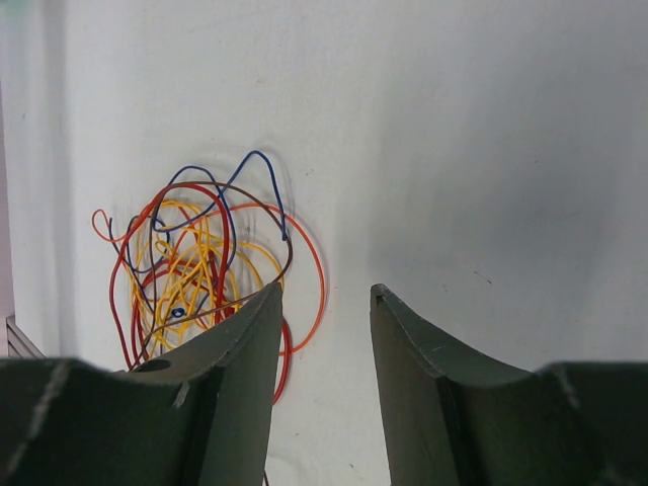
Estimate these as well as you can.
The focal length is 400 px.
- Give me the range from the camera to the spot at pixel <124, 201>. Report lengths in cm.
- about 35.2 centimetres
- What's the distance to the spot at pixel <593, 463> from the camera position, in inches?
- about 1.2 inches
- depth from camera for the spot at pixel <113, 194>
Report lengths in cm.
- about 36.4 centimetres
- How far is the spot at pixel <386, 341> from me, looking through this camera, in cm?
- about 10.8 centimetres
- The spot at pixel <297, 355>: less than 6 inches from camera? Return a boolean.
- false
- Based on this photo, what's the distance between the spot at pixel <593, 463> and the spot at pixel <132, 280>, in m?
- about 0.368 metres
